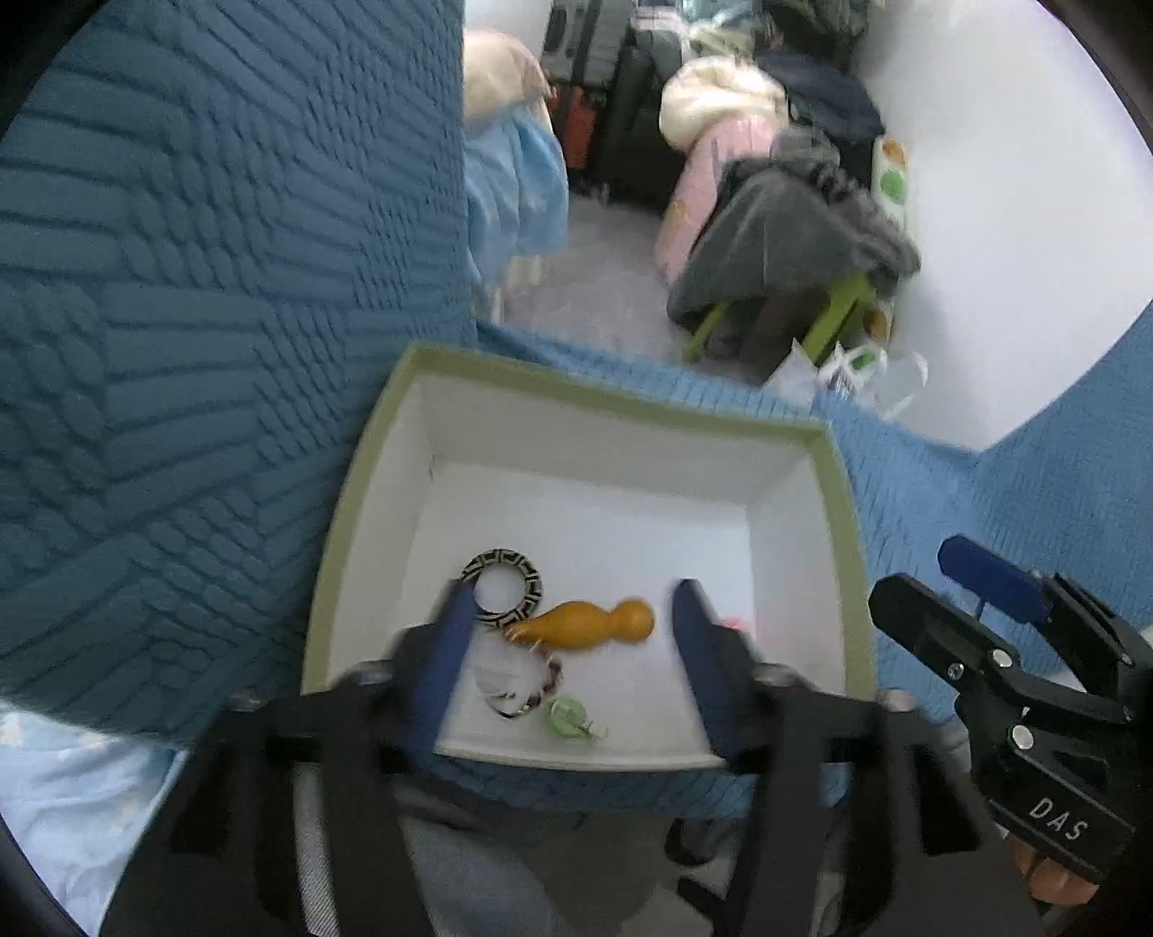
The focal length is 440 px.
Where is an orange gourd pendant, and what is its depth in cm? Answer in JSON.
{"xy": [587, 625], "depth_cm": 24.1}
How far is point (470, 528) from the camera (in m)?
0.278
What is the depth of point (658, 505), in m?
0.311
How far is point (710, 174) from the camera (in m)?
0.878
